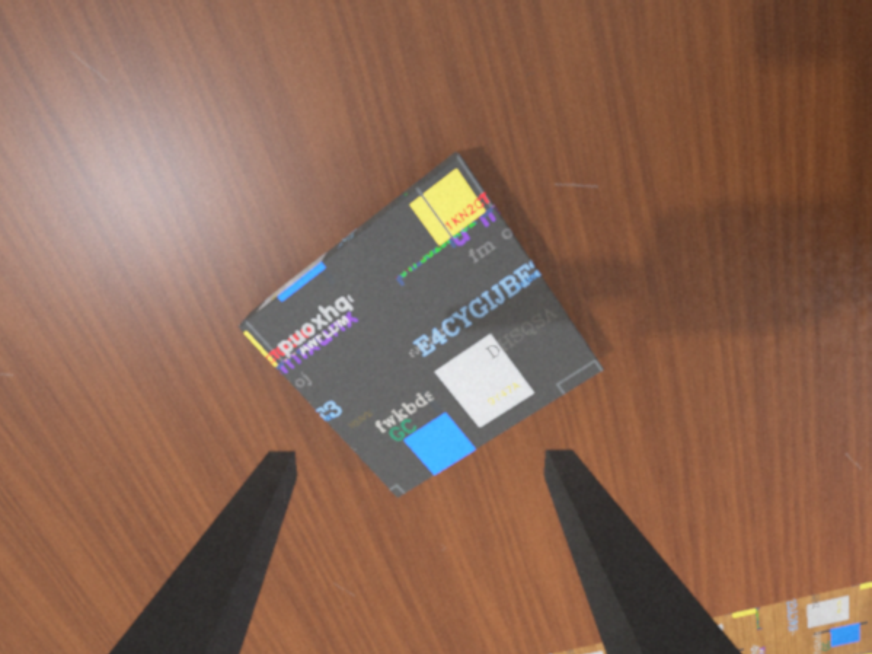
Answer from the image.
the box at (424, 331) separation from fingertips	4.2 inches
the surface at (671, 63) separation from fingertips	8.2 inches
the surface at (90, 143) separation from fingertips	8.4 inches
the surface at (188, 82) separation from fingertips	7.7 inches
